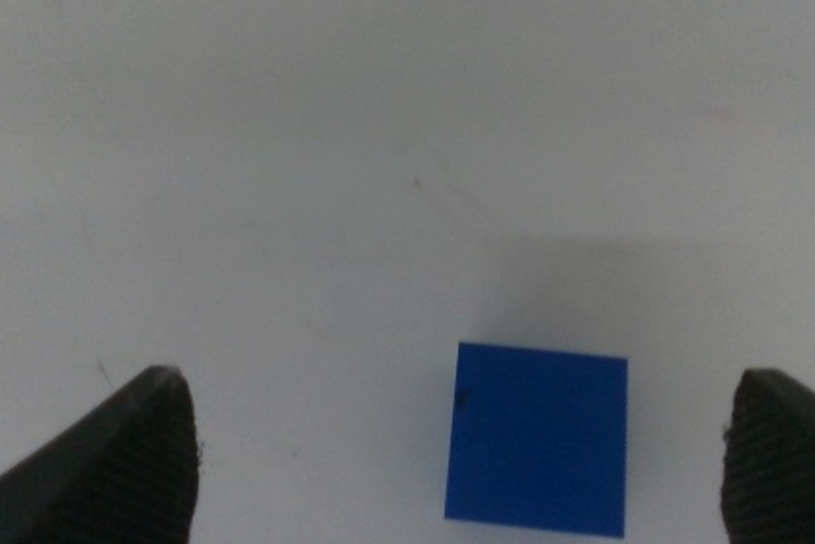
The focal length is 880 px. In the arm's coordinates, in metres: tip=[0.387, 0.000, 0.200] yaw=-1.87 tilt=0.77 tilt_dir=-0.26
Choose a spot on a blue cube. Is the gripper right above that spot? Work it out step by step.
Blue cube: at (539, 433)
Going straight down, the gripper lands at: (454, 514)
Offset right in the image ≈ 0.024 m
Offset up in the image ≈ 0.021 m
Image right, in the arm's axes = (cos(yaw), sin(yaw)) = (cos(-1.87), sin(-1.87)) = (-0.295, -0.956)
Image up, in the arm's axes = (-sin(yaw), cos(yaw)) = (0.956, -0.295)
Move = offset right × image right + offset up × image up = 0.024 × (-0.295, -0.956) + 0.021 × (0.956, -0.295) = (0.013, -0.029) m
Target = tip + move = (0.387, 0.000) + (0.013, -0.029) = (0.400, -0.029) m
Length of the move = √(0.013² + (-0.029)²) = 0.032 m
Lined up (within 0.02 m)? 0.032 ≥ 0.02, so no
